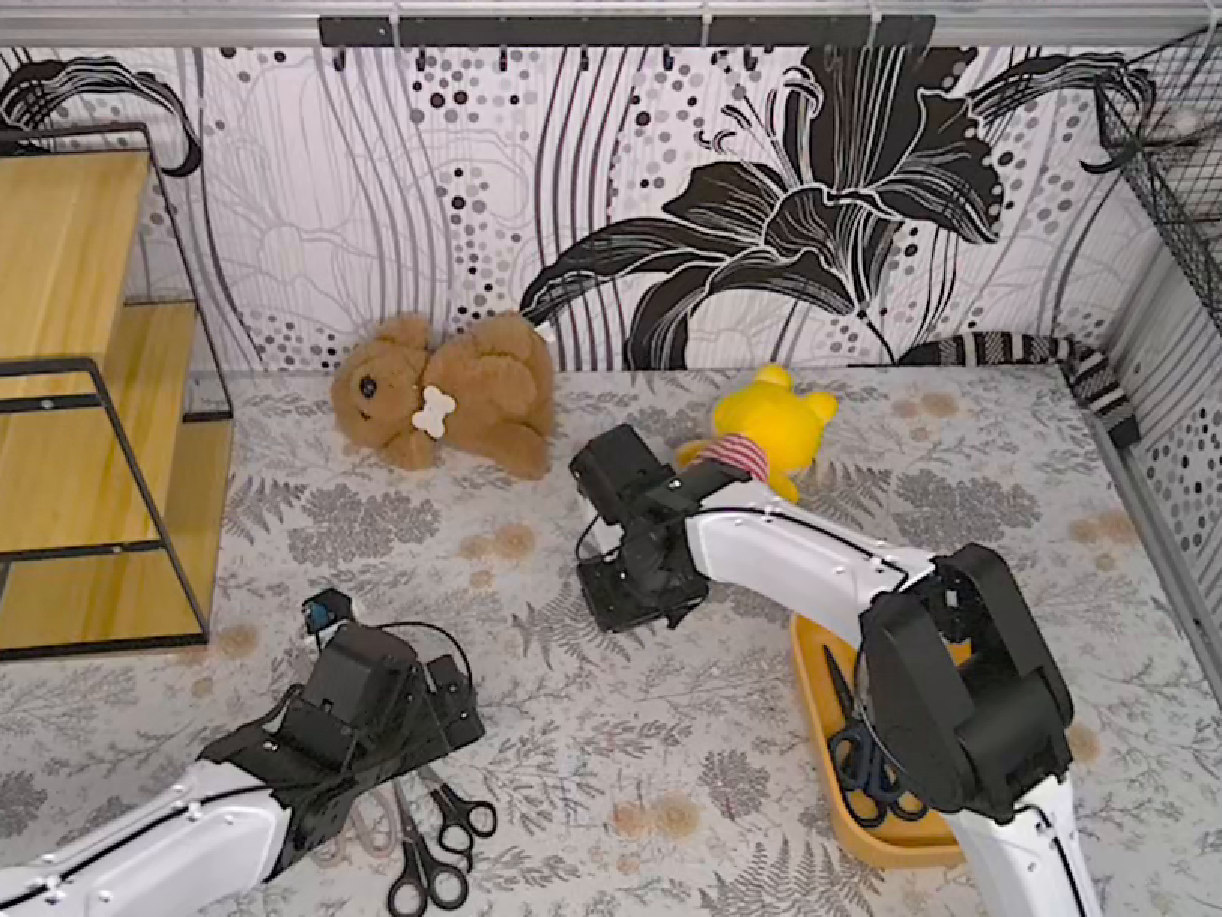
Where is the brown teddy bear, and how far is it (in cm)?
(486, 399), 108.0 cm
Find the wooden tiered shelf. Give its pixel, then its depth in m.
(39, 302), 0.808 m
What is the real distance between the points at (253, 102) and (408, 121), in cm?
14.3
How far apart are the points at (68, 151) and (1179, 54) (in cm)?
101.0
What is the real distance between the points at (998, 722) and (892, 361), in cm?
72.4
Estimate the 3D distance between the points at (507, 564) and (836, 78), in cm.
54.8
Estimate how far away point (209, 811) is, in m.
0.58
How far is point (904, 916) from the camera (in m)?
0.86
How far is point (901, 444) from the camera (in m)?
1.17
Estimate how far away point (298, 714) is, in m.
0.70
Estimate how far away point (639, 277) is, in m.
1.19
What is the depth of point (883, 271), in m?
1.17
